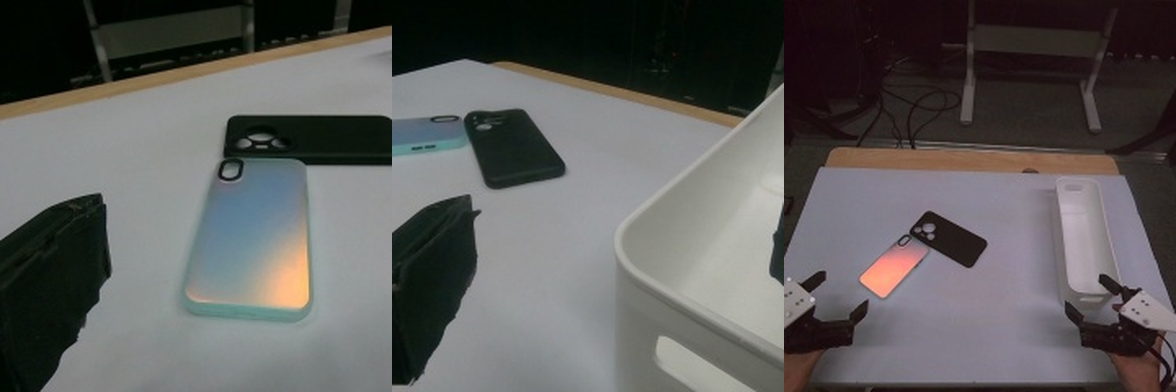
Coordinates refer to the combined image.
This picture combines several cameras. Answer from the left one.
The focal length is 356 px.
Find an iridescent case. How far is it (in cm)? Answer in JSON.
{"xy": [288, 224], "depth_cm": 24.0}
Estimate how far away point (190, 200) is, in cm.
27.5
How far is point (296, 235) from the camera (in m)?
0.232
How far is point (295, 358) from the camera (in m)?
0.179
